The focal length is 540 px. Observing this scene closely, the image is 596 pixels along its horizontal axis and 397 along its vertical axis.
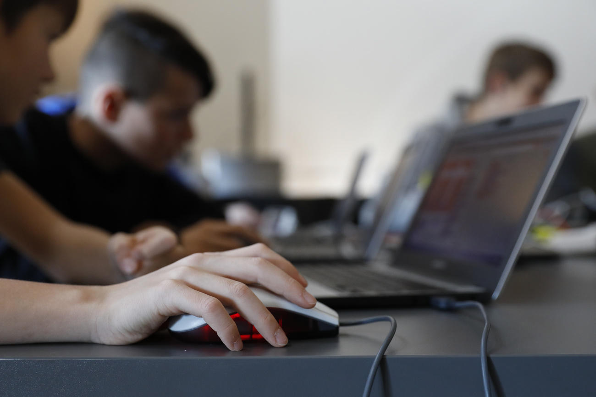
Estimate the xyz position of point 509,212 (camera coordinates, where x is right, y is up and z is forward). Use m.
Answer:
(0.25, -0.02, 0.63)

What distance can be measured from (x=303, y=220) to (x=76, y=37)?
1.96 m

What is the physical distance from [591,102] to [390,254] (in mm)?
3594

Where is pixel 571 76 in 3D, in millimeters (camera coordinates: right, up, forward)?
(2081, 932, 4090)

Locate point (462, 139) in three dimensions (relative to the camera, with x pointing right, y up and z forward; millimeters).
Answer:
(277, 100, 905)

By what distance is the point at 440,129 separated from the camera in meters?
1.43

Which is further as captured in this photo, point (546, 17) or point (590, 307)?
point (546, 17)

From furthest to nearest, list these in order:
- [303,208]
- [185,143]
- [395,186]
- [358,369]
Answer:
1. [303,208]
2. [185,143]
3. [395,186]
4. [358,369]

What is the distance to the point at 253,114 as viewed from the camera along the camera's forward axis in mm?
4484

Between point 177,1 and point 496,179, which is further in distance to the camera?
point 177,1

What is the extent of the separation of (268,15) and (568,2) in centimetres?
236

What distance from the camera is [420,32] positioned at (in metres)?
4.47

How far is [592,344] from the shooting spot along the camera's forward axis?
388 mm

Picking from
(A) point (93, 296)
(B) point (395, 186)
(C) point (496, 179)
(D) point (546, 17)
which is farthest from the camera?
(D) point (546, 17)

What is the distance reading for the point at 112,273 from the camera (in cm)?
74

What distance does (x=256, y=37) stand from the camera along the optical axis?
4.50m

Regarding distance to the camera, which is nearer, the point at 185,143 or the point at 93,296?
the point at 93,296

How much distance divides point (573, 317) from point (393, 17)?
433cm

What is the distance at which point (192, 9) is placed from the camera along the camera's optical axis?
435 centimetres

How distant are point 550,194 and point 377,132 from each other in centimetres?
276

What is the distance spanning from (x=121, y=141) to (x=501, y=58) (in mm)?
1576

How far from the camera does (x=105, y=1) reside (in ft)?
11.8

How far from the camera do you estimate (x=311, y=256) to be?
3.61 feet
